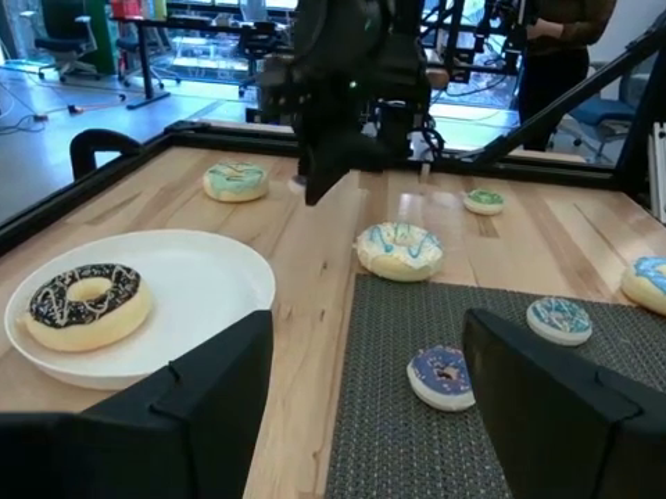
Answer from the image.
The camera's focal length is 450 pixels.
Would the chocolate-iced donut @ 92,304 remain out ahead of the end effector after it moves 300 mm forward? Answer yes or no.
no
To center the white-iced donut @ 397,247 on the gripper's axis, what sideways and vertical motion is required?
right 5.1 cm, down 8.0 cm
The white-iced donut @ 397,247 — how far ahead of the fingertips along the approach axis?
29.7 cm
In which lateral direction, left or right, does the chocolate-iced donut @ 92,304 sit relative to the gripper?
left
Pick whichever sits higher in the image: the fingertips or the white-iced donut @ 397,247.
the white-iced donut @ 397,247
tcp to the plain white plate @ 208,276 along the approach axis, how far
26.3 cm
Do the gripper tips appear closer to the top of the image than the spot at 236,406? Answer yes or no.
yes
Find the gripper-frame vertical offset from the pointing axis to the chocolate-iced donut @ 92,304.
down 8.2 cm
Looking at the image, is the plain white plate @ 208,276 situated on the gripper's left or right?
left
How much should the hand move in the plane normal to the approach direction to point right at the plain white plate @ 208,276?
left 11.6 cm, down 9.5 cm
